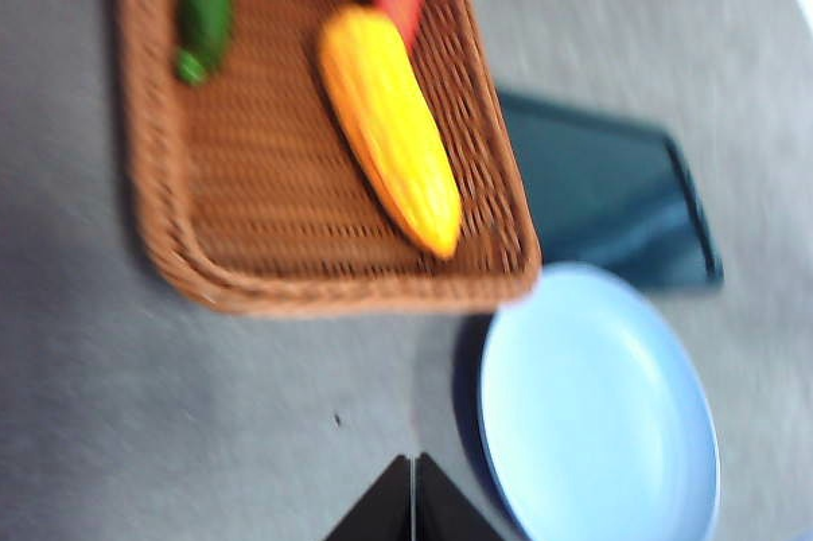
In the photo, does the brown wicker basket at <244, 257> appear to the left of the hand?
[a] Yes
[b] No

[a]

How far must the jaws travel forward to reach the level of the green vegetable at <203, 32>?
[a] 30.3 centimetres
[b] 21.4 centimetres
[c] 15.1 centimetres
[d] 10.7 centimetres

[b]

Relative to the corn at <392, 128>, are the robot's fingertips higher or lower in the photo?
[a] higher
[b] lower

[b]

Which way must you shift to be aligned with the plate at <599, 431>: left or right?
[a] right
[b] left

[a]

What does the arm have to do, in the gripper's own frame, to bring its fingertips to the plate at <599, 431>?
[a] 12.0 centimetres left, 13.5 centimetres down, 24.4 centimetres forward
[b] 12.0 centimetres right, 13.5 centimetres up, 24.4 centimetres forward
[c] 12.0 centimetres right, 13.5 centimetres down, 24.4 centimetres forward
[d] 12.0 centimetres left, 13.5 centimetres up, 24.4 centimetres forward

[c]

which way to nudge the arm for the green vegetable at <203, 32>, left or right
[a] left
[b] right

[a]

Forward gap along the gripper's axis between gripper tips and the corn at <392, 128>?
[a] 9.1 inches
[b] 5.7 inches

[a]

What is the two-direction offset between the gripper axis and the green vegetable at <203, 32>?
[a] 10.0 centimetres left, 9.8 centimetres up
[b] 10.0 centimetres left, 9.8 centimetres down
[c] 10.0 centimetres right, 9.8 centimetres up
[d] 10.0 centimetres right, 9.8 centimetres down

[a]

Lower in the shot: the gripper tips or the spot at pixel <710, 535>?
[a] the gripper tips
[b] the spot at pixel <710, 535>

[b]

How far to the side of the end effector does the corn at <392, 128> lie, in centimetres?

1.2 centimetres left.

